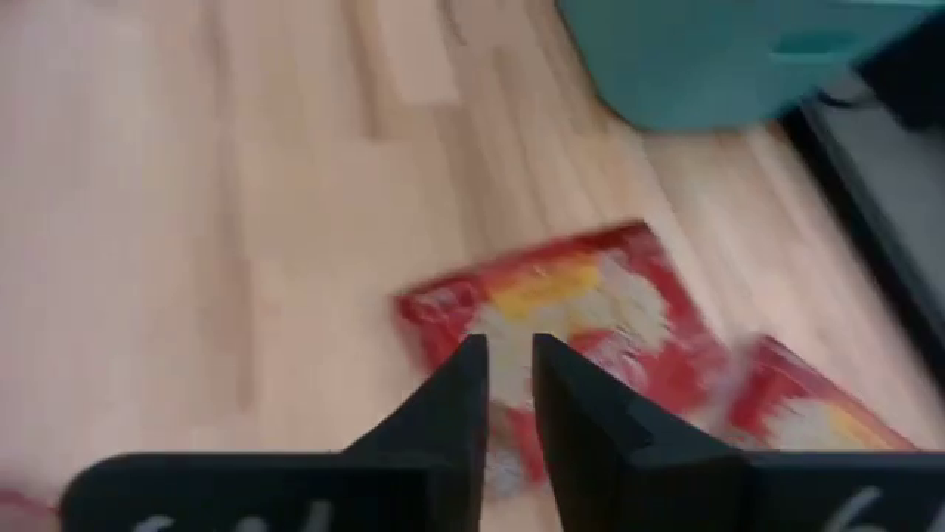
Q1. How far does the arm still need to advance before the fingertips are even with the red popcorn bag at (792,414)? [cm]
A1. Roughly 10.6 centimetres.

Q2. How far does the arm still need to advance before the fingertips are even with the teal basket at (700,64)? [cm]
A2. Roughly 19.4 centimetres.

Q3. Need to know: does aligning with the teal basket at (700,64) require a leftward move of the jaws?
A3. no

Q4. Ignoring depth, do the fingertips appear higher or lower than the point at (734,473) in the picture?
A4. The fingertips are higher in the picture.

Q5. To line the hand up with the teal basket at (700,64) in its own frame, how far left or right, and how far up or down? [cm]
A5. It's 11.8 centimetres to the right and 6.9 centimetres up in the gripper's frame.

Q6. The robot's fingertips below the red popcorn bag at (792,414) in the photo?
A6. No.

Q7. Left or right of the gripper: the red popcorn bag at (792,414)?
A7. Easy: right.

